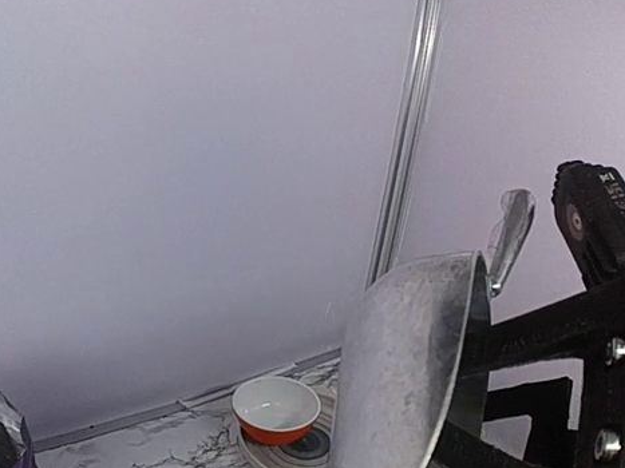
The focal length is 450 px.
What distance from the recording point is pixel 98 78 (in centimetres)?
44.5

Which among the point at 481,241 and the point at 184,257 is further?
the point at 481,241

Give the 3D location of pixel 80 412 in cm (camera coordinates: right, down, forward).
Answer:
(-32.7, 24.4, 54.1)

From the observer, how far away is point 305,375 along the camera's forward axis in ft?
2.467

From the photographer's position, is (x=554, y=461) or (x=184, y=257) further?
(x=184, y=257)

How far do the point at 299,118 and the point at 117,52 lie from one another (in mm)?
279

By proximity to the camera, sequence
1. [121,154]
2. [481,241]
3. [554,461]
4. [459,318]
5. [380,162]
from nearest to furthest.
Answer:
[459,318]
[554,461]
[121,154]
[481,241]
[380,162]

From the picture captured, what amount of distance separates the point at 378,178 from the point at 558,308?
0.705 meters

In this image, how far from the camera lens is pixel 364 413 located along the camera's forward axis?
0.087 m

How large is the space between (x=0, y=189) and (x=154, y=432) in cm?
37.5

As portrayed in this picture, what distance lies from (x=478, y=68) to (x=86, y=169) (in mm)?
601

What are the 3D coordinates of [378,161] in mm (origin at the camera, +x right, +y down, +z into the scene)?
(114, -128, 777)

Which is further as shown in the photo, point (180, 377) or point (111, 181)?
point (180, 377)

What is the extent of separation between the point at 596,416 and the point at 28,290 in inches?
21.56

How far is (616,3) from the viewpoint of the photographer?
48.8cm

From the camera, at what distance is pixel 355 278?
83.4 centimetres

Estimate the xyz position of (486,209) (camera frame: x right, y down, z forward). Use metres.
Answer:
(0.280, -0.043, 0.693)

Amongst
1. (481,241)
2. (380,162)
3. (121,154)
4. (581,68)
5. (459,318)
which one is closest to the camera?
(459,318)

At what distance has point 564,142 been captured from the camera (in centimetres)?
58.4

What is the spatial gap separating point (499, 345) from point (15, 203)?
494mm

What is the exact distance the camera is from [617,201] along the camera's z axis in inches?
5.60

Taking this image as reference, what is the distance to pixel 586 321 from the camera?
9.2 cm

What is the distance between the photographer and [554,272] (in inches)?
23.92
